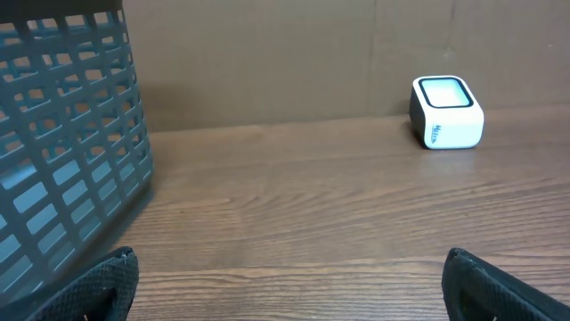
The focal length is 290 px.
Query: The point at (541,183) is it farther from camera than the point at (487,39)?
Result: Nope.
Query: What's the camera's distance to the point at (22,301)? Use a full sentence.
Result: The camera sees the point at (22,301) at a depth of 6.1 centimetres.
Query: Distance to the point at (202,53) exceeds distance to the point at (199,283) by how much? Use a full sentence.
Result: How much farther the point at (202,53) is than the point at (199,283) from the camera: 28.0 centimetres.
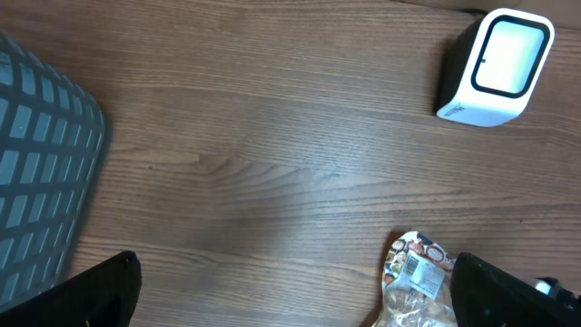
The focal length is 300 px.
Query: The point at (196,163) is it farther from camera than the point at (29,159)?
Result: Yep.
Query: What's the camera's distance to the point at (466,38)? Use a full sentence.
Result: The camera sees the point at (466,38) at a depth of 36.7 centimetres.
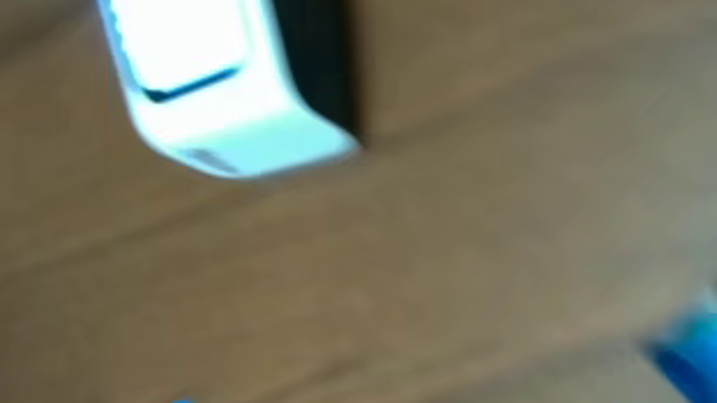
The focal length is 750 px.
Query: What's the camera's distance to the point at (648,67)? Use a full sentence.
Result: The camera sees the point at (648,67) at a depth of 26.8 centimetres.
